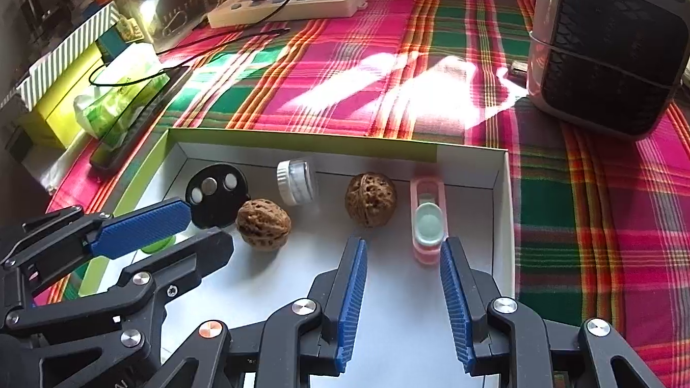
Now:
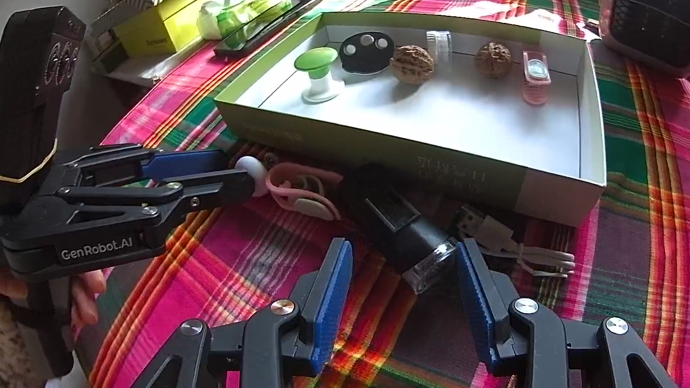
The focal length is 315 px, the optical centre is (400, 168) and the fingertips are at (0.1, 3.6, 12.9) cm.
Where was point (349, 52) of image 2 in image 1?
[195, 200]
